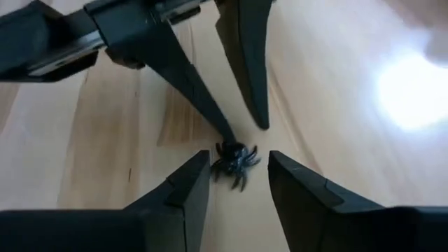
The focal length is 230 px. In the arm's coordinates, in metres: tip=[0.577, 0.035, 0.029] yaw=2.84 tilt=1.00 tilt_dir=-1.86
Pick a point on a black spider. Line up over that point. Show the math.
Black spider: pixel (236, 160)
Where the gripper would land: (241, 183)
Offset right in the image ≈ -0.002 m
Offset up in the image ≈ 0.013 m
Image right, in the arm's axes = (cos(yaw), sin(yaw)) = (cos(2.84), sin(2.84)) = (-0.955, 0.297)
Image up, in the arm's axes = (-sin(yaw), cos(yaw)) = (-0.297, -0.955)
Move = offset right × image right + offset up × image up = -0.002 × (-0.955, 0.297) + 0.013 × (-0.297, -0.955) = (-0.002, -0.013) m
Goal = tip + move = (0.577, 0.035) + (-0.002, -0.013) = (0.575, 0.022) m
Distance to move = √((-0.002)² + (-0.013)²) = 0.013 m
Lined up before moving (within 0.02 m)? 0.013 < 0.02, so yes
